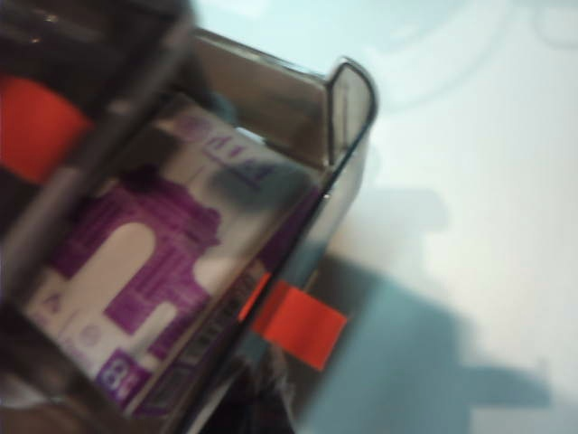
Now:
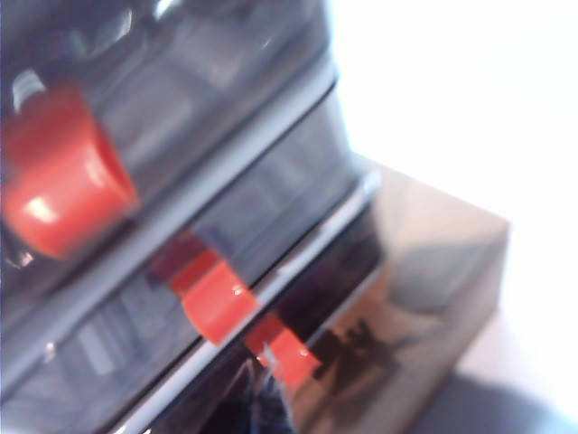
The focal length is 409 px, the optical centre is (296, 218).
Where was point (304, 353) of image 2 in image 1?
moved
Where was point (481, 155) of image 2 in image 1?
[328, 55]
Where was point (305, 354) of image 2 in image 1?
moved
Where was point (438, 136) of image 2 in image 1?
[288, 34]
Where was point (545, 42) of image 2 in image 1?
out of view
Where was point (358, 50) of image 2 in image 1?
out of view
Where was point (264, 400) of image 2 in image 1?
on the gripper
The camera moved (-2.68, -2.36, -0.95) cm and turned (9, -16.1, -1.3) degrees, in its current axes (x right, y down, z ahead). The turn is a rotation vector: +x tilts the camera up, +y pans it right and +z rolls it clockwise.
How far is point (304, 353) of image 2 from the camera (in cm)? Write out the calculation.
Same point in image 1: it moved, so can't triangulate
Depth by eye ≈ 14.4 cm
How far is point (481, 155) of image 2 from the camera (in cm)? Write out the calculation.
Same point in image 1: (328, 55)
Lens distortion: small
Without the rotation = (328, 55) rotated by (-9, 16.1, 1.3) degrees = (448, 120)
Parallax in y = 120 − 155 = -35 px
Pixels from centre = 120 − 218 = -98 px
Depth = (focal length × move down − pixels from centre × move ahead) ÷ parallax = (409 × (-2.36) − (-98) × (-0.95)) ÷ (-35) = (-965.24 − 93.1) ÷ (-35) = -1058.34 ÷ (-35) = 30.2 cm
